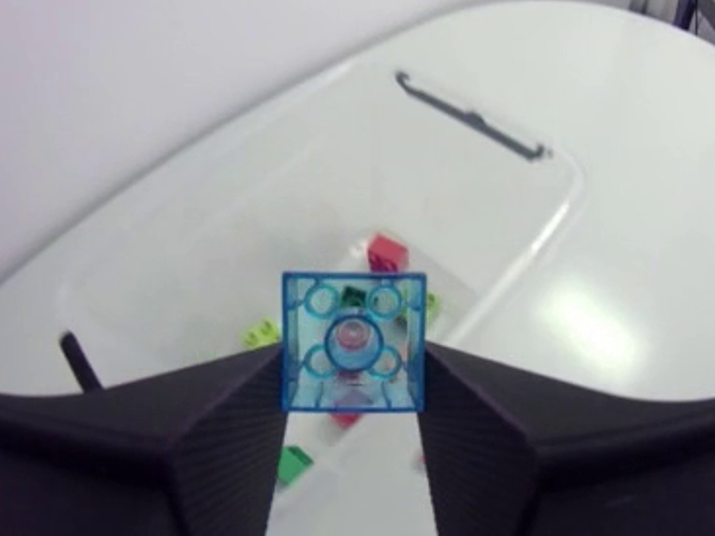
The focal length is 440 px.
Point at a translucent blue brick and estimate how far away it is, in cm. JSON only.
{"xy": [355, 312], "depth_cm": 9.7}
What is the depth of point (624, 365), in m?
0.324
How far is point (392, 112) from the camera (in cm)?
52.5
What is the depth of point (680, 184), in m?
0.422
